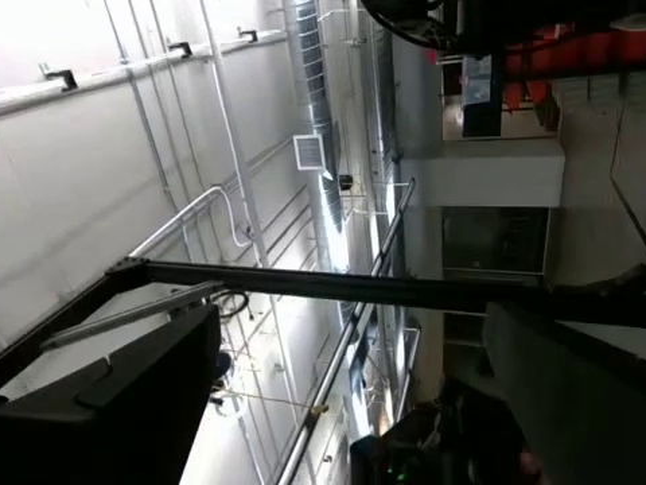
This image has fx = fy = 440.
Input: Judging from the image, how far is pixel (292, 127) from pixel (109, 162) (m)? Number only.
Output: 2.09
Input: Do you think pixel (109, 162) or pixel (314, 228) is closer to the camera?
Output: pixel (109, 162)
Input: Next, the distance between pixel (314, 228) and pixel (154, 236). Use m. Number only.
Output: 2.08
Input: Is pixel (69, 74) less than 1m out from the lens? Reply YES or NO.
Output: NO
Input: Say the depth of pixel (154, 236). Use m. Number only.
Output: 2.57
